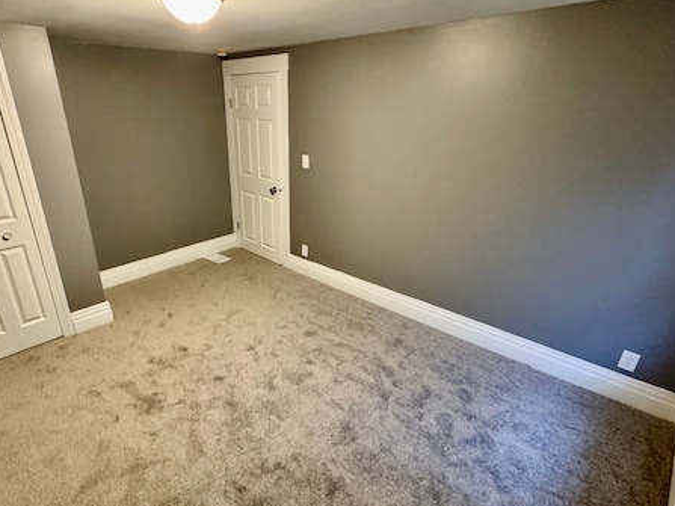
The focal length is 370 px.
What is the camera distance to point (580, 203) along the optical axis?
8.03 feet

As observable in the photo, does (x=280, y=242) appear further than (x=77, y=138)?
Yes

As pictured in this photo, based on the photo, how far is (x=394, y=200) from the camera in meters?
3.25

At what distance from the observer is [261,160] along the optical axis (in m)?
4.01

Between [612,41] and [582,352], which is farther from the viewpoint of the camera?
[582,352]

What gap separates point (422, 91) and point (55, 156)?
2716 mm

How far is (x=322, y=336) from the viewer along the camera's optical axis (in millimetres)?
3020

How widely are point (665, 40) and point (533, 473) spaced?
7.21ft

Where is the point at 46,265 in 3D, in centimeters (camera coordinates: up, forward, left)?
(-9, 253, 222)

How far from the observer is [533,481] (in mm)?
1967

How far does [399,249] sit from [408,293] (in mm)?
394

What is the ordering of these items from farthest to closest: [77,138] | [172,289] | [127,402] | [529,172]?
[172,289] > [77,138] > [529,172] > [127,402]

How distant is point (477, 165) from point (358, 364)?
1623 mm

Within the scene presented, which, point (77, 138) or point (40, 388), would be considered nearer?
point (40, 388)

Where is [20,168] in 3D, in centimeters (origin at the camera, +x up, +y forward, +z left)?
(58, 227, 218)

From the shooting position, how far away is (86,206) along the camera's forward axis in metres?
3.22

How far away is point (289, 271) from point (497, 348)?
2151 mm

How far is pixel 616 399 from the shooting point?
256cm

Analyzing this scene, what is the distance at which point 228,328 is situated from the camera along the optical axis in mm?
3017

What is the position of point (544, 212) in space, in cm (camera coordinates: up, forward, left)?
(25, 259, -127)

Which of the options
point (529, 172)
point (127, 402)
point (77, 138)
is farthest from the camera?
point (77, 138)

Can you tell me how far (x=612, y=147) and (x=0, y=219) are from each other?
380cm

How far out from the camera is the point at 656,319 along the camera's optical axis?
237cm
